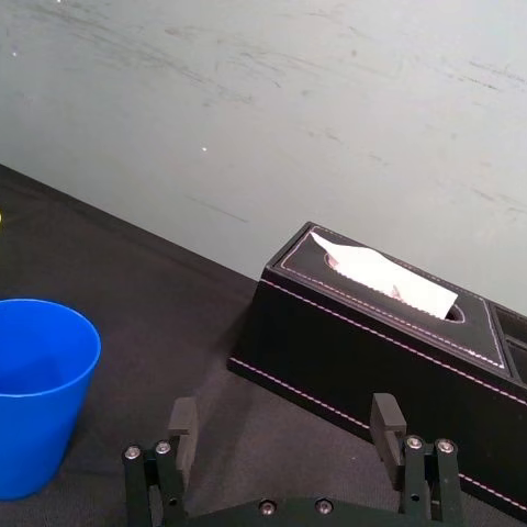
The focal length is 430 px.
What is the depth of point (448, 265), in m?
0.644
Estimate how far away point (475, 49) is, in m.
0.543
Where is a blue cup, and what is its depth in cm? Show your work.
Pixel: (17, 359)
Edge pixels: (7, 301), (49, 481)
Size in the image = sqrt((49 - 7)^2 + (481 - 301)^2) = 185 px
Real size ≈ 9.2 cm
Distance = focal length * real size / size in the image = 430 * 9.2 / 185 = 21.4 cm
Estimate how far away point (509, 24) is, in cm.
52.3
